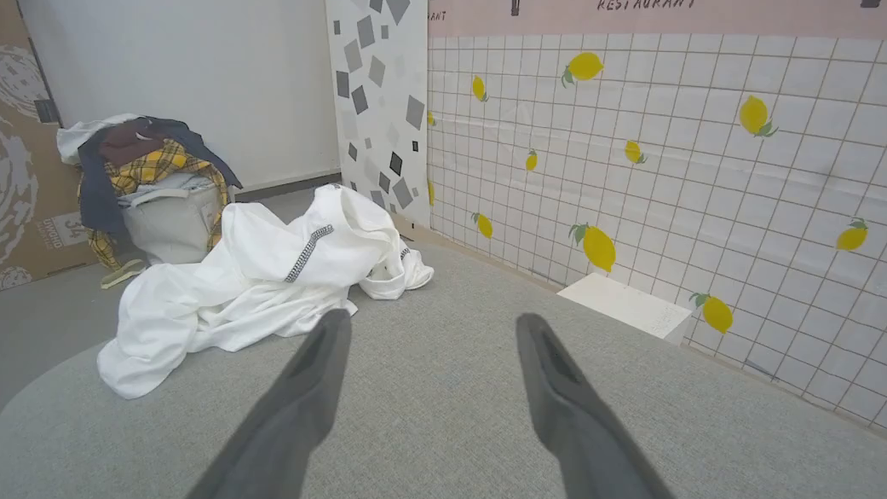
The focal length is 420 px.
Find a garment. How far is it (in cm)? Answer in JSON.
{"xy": [257, 287], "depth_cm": 39.8}
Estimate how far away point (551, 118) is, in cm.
92.7
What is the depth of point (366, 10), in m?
1.264
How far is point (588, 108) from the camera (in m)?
0.857
